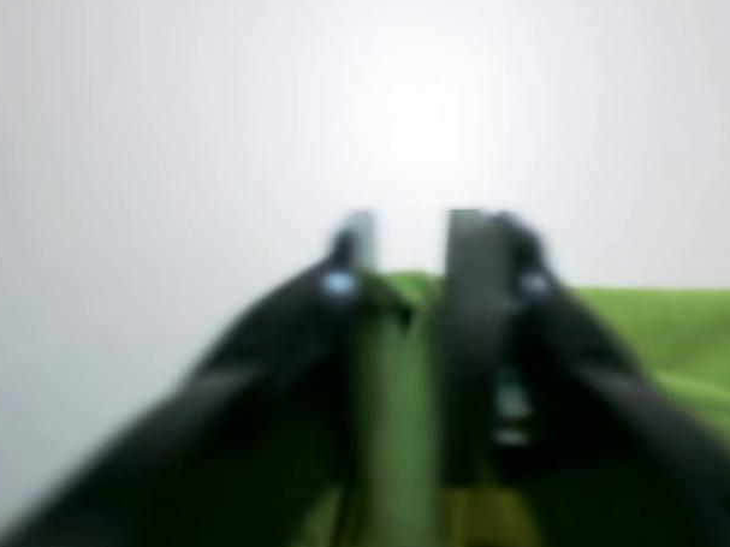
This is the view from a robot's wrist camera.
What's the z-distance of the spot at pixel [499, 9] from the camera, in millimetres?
197
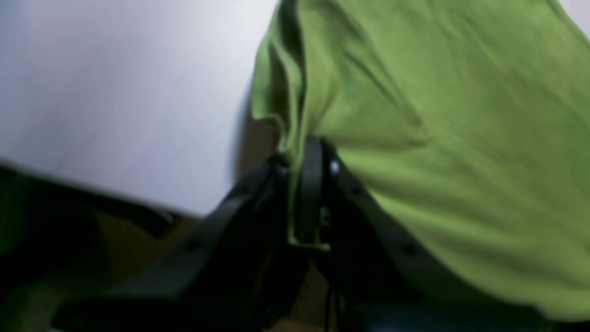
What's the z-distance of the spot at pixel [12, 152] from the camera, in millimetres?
148
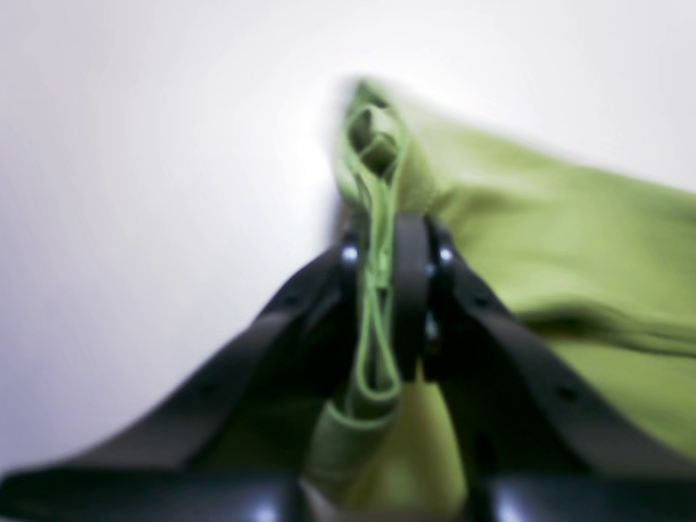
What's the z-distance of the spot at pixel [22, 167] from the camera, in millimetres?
257
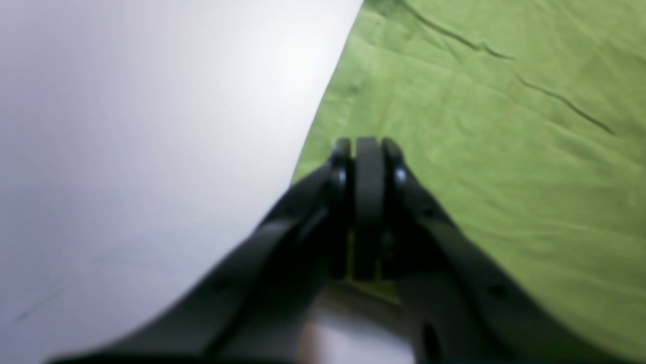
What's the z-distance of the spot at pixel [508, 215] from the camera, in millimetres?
211
